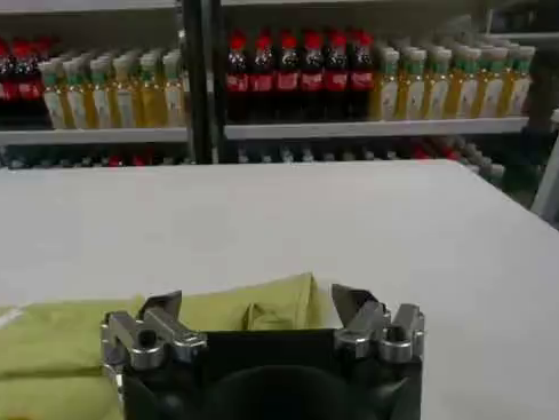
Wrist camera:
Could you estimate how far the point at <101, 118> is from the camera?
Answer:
110.8 cm.
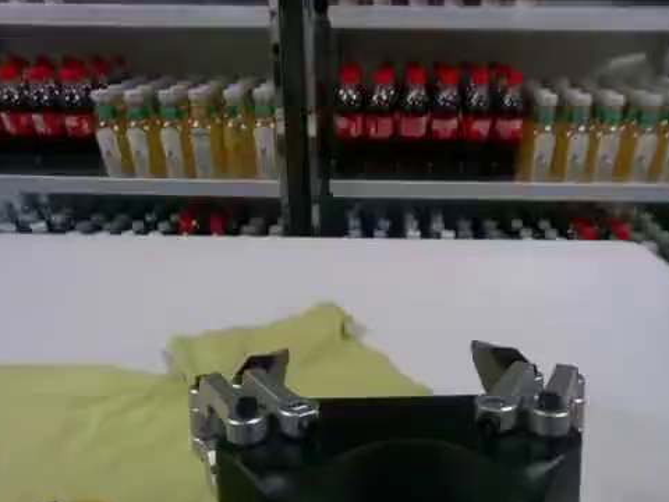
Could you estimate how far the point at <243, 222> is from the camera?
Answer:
125.8 cm.
